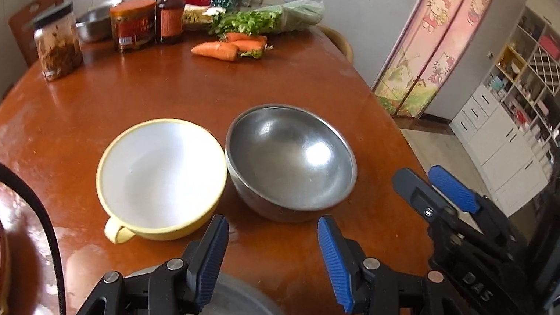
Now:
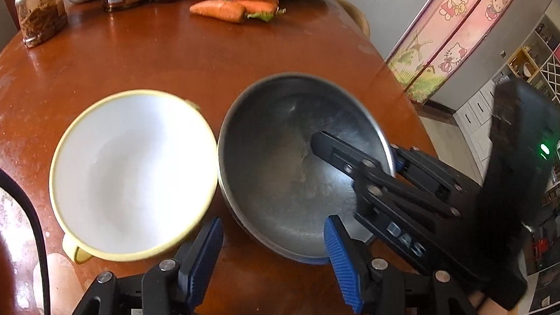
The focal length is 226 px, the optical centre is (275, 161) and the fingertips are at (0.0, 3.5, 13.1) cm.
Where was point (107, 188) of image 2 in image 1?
[139, 192]
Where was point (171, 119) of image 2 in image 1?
[188, 140]
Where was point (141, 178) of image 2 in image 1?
[166, 184]
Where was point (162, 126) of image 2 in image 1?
[181, 146]
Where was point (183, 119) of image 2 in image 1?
[198, 138]
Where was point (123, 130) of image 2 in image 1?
[151, 149]
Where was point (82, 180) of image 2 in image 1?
[120, 184]
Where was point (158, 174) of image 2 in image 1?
[179, 181]
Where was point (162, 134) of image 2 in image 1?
[181, 151]
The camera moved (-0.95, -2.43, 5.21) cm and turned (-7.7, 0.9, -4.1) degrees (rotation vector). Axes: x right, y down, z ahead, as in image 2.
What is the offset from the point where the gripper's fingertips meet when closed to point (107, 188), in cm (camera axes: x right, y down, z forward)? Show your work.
Match in image 1: (139, 192)
Lens distortion: significant, but it mostly cancels in the depth
Without the rotation = (139, 192) rotated by (7.7, -0.9, 4.1) degrees = (134, 152)
Shift in y = 152 - 188 = -36 px
Pixels from centre = 152 - 161 = -9 px
Depth = (focal length · move down - pixels from centre · move ahead) / shift = (226 · (-2.43) - (-9) · 5.21) / (-36) = (-549.18 - (-46.89)) / (-36) = -502.29 / (-36) = 14.0 cm
Right of the camera ≈ -13.1 cm
Down from the camera ≈ 2.1 cm
Offset = (right, down, depth) - fingertips = (-13.1, 2.1, 14.0) - (0.0, 3.5, 13.1) = (-13.1, -1.4, 0.9) cm
Between the fingers? no
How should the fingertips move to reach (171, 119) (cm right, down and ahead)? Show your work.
Match in image 1: (188, 140)
Lens distortion: too large to triangulate
Estimated depth ≈ 14.4 cm
Right of the camera ≈ -7.3 cm
Down from the camera ≈ -2.9 cm
Offset = (right, down, depth) - fingertips = (-7.3, -2.9, 14.4) - (0.0, 3.5, 13.1) = (-7.3, -6.4, 1.3) cm
Between the fingers? no
